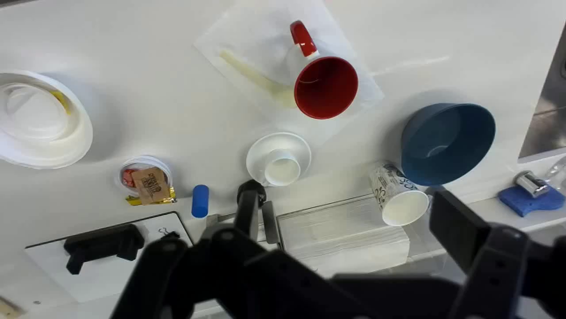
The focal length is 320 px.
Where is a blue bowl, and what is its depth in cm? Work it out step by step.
Pixel: (449, 132)
Edges: (401, 144), (491, 144)
Apparent span = 491 - 401 = 90 px
Physical span ≈ 16.8 cm
Distance from the camera = focal length * physical span / apparent span = 320 * 16.8 / 90 = 59.7 cm
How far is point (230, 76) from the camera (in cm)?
51.1
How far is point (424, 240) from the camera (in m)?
0.742
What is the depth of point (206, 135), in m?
0.568
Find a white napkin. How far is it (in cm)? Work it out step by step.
Pixel: (250, 34)
Edges: (253, 104), (336, 23)
Apparent span = sqrt((336 - 253)^2 + (104 - 23)^2) = 116 px
Physical span ≈ 18.0 cm
Distance from the camera = focal length * physical span / apparent span = 320 * 18.0 / 116 = 49.7 cm
